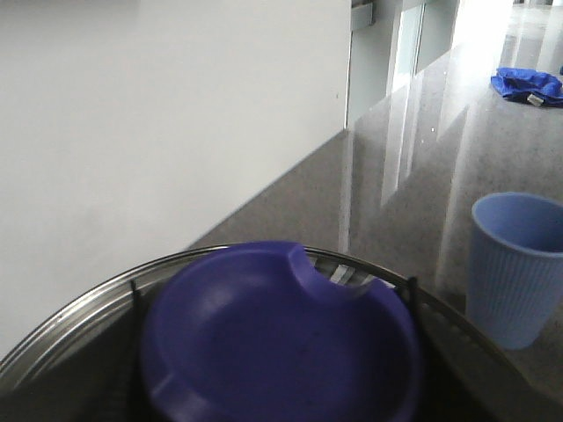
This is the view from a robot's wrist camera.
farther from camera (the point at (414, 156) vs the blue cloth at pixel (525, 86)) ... The blue cloth at pixel (525, 86).
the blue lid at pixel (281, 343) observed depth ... 4.1 inches.
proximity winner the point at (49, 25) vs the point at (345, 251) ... The point at (49, 25).
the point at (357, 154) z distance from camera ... 27.2 inches.
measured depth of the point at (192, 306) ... 4.1 inches.
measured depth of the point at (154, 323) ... 3.8 inches.
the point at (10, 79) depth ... 10.9 inches.
